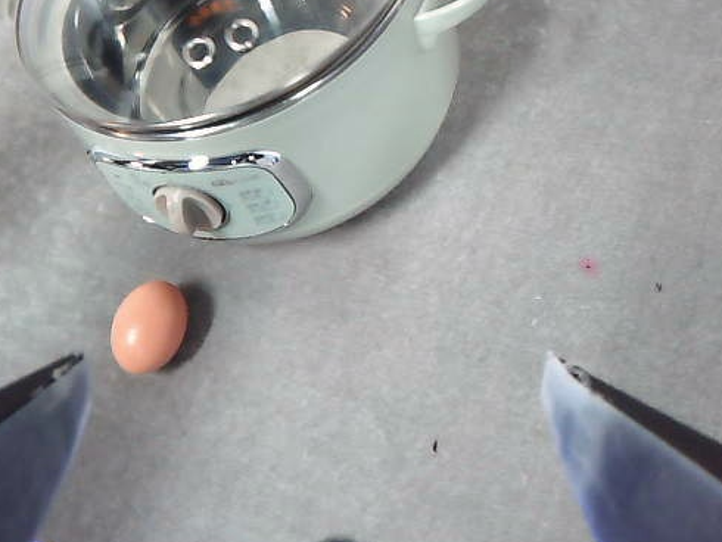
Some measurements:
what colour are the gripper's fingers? they're blue with black along the edges.
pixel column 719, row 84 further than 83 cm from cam no
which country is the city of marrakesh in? marrakesh is in morocco.
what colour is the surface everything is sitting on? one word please grey
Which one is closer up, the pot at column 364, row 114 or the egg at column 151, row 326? The pot sits closer.
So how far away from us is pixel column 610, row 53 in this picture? Somewhere near 43.2 cm.
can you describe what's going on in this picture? a pale green electric pot with a dial on its front sits near the top of the view, and a single egg lies on the surface in front of it. the two tips of a gripper reach in from the lower left and right. the surface has a few small dark specks and a little pink mark on it.
